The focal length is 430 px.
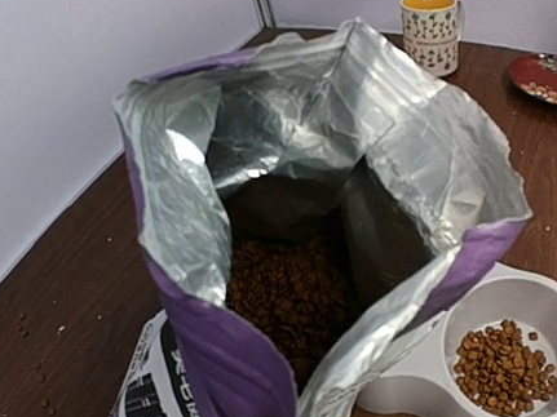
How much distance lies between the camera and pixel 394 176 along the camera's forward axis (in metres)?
0.176

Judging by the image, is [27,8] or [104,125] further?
[104,125]

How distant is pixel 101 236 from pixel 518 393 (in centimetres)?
51.7

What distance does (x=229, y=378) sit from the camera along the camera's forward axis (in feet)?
0.286

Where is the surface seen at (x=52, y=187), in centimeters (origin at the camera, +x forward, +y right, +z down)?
(62.3, -35.6, -3.4)

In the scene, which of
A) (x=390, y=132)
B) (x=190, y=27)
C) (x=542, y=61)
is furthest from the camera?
(x=190, y=27)

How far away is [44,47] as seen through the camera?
0.555m

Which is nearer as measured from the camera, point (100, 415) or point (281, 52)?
point (281, 52)

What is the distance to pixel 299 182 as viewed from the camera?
8.32 inches

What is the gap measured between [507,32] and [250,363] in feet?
2.758

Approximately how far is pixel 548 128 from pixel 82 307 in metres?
0.640

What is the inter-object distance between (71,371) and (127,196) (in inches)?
10.62

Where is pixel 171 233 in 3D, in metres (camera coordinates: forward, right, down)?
(0.103, -0.026, 0.006)

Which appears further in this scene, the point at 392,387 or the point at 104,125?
the point at 104,125

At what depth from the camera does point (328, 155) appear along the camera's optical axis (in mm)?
199

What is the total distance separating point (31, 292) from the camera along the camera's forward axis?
51.4 cm

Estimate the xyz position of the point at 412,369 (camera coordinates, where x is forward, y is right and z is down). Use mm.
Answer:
(291, 98, 117)

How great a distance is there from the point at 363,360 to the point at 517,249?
1.266ft

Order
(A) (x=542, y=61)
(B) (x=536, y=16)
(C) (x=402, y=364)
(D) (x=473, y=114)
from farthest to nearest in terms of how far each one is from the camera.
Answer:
(B) (x=536, y=16) → (A) (x=542, y=61) → (C) (x=402, y=364) → (D) (x=473, y=114)

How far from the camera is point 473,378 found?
12.31 inches

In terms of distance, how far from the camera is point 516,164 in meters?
0.473

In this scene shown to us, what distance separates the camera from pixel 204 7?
801 millimetres

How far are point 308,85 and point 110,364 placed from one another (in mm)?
362
